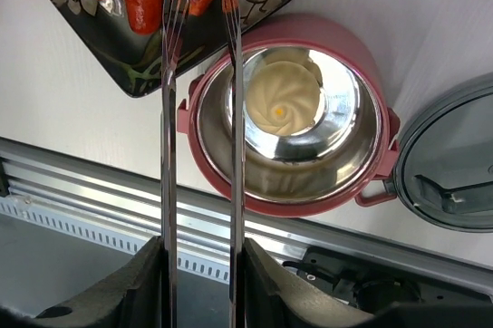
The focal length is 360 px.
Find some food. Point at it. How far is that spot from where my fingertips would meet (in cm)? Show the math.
Where the fingertips would meet: pixel (202, 243), depth ≈ 14.9 cm
Food: pixel (282, 97), depth ≈ 26.3 cm
Forward = object depth - fingertip depth = 26.3 - 14.9 = 11.4 cm
Right of the fingertips ≈ 5.8 cm
Down from the fingertips ≈ -9.3 cm
Total distance = sqrt(forward^2 + right^2 + down^2) = sqrt(11.4^2 + 5.8^2 + (-9.3)^2) = 15.8 cm
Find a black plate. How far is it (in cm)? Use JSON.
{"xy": [129, 56], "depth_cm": 30.4}
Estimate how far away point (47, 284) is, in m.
0.65
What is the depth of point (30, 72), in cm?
36.3
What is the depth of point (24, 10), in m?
0.32
